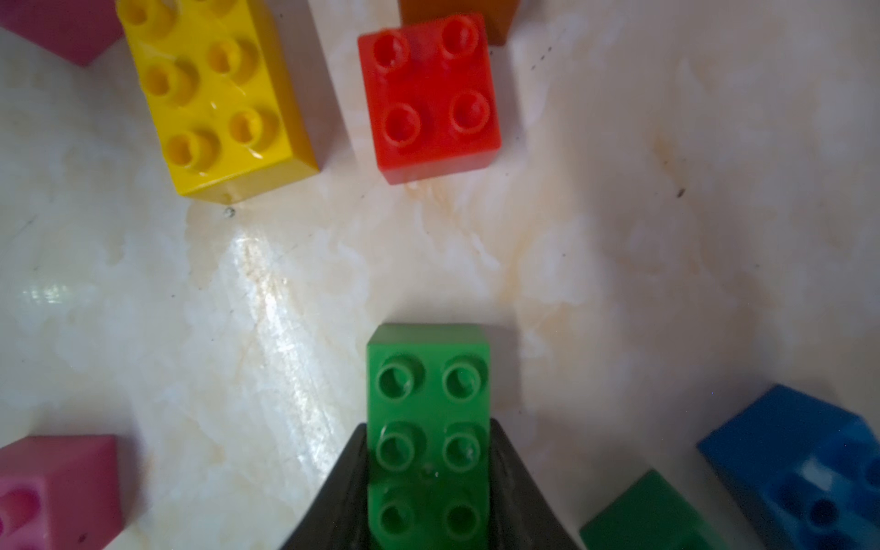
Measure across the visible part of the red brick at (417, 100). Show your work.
True size ≈ 3.2 cm
Endpoints: (368, 108), (493, 88)
Size in pixels = sqrt((493 - 368)^2 + (108 - 88)^2) = 127 px
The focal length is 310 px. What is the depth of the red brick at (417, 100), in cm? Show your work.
Depth = focal length * true size / size in pixels = 310 * 3.2 / 127 = 7.8 cm
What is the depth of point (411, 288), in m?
0.10
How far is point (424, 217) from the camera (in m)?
0.10
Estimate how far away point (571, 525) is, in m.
0.10
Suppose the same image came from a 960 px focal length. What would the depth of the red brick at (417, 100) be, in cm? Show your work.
Depth = focal length * true size / size in pixels = 960 * 3.2 / 127 = 24.2 cm
